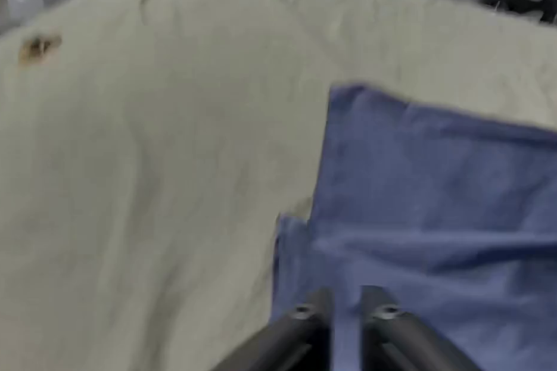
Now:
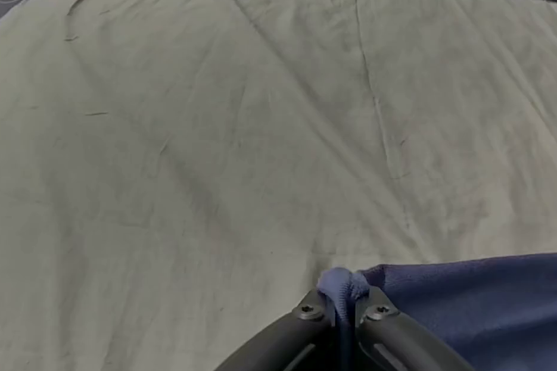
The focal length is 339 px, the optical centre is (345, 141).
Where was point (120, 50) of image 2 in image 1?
[190, 37]
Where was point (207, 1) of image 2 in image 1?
[266, 7]
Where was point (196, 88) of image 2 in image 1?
[258, 72]
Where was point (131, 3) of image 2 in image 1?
[197, 1]
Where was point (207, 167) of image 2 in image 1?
[267, 127]
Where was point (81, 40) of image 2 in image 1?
[152, 26]
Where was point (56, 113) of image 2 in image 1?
[132, 78]
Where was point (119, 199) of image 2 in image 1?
[191, 143]
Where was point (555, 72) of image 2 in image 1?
out of view
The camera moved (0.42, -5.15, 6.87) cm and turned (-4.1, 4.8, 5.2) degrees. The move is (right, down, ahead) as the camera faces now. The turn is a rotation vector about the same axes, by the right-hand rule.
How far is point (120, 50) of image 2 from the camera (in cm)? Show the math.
Same point in image 1: (190, 37)
Lens distortion: too large to triangulate
Estimated depth ≈ 39.4 cm
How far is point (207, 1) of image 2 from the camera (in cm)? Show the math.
Same point in image 1: (266, 7)
Lens distortion: too large to triangulate
Estimated depth ≈ 52.6 cm
